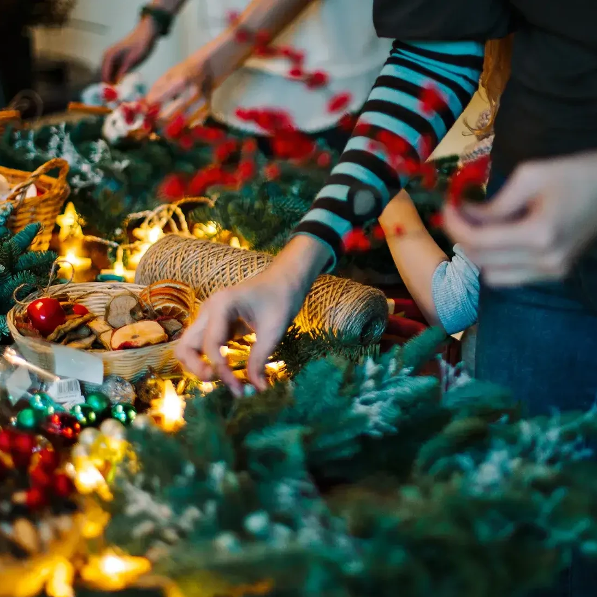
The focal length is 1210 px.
how big is the jute twine roll lengthwise
Answer:
~1.0 feet
which is nearer, the jute twine roll or the wicker basket near x=110, y=358
Answer:
The wicker basket
Estimate the camera's range to the basket of dried fruit near x=107, y=324.
Answer:
~4.7 feet
Let me know the length of the basket of dried fruit near x=107, y=324.
Answer:
~0.7 feet
